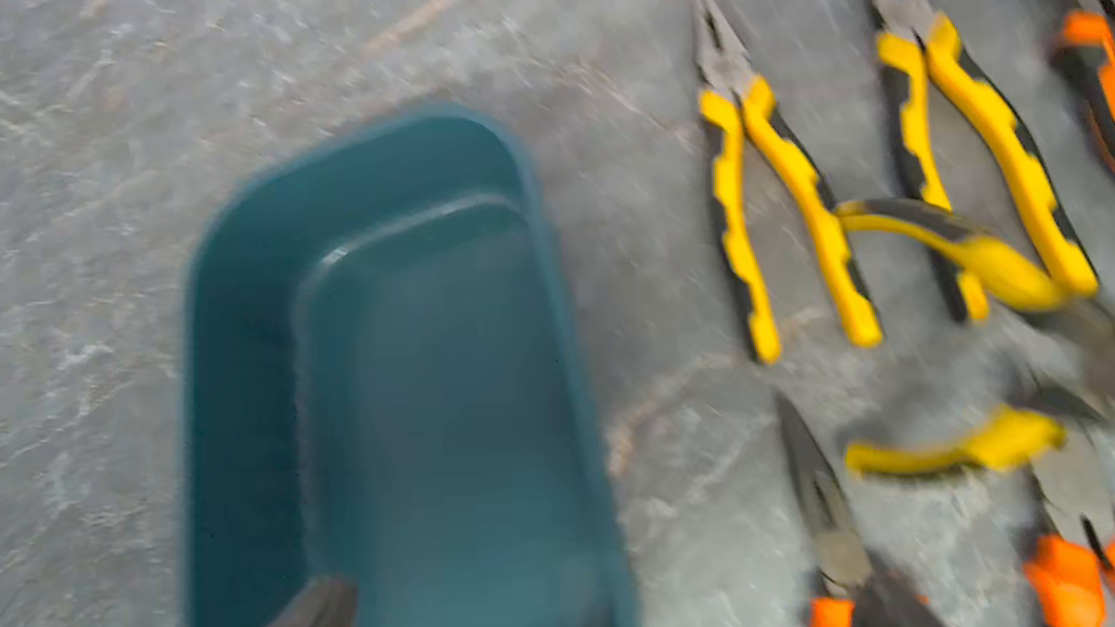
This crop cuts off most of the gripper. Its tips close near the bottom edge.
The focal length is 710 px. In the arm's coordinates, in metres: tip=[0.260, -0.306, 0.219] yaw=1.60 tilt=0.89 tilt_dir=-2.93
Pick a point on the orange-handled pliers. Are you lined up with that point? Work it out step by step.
Orange-handled pliers: pixel (1094, 552)
Spot straight below the gripper: (702, 567)
Gap right in the picture: about 0.133 m
Gap up in the picture: about 0.005 m
Picture right, in the arm's axes = (cos(yaw), sin(yaw)) = (cos(1.60), sin(1.60)) = (-0.029, 1.000)
Picture up, in the arm's axes = (-sin(yaw), cos(yaw)) = (-1.000, -0.029)
Move = gap right * picture right + gap up * picture up = 0.133 * (-0.029, 1.000) + 0.005 * (-1.000, -0.029) = (-0.009, 0.133) m
Target = tip + move = (0.260, -0.306) + (-0.009, 0.133) = (0.251, -0.173) m
Distance to move = sqrt((-0.009)^2 + 0.133^2) = 0.133 m
Lined up (within 0.02 m)? 0.133 >= 0.02, so no
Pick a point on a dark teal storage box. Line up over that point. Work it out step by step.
Dark teal storage box: pixel (392, 433)
Spot straight below the gripper: (702, 567)
Gap right in the picture: about -0.140 m
Gap up in the picture: about 0.053 m
Picture right, in the arm's axes = (cos(yaw), sin(yaw)) = (cos(1.60), sin(1.60)) = (-0.029, 1.000)
Picture up, in the arm's axes = (-sin(yaw), cos(yaw)) = (-1.000, -0.029)
Move = gap right * picture right + gap up * picture up = -0.140 * (-0.029, 1.000) + 0.053 * (-1.000, -0.029) = (-0.049, -0.142) m
Target = tip + move = (0.260, -0.306) + (-0.049, -0.142) = (0.211, -0.448) m
Distance to move = sqrt((-0.049)^2 + (-0.142)^2) = 0.150 m
Lined up to begin with (within 0.02 m)? 0.150 >= 0.02, so no
